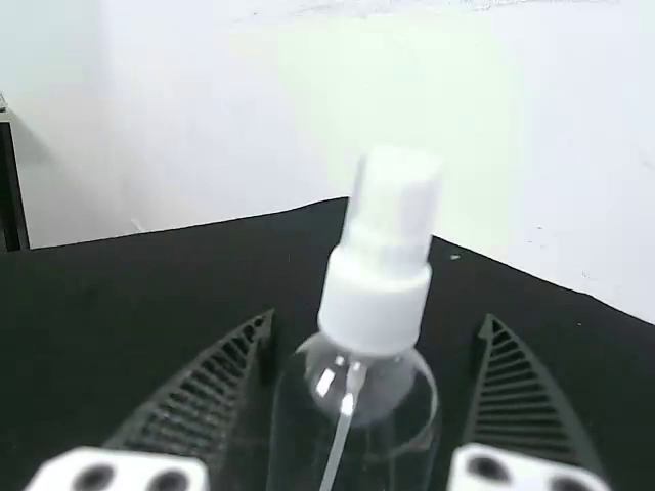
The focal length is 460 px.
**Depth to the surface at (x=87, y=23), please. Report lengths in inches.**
About 36.4 in.

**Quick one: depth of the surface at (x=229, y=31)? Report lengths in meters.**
About 0.645 m.

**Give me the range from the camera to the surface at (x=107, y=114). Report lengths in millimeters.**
I'd say 1015 mm.

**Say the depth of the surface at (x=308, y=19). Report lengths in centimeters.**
That's 53.9 cm.

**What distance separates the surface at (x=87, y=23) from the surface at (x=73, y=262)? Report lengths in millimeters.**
About 819 mm apart.

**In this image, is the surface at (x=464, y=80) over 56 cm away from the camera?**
no

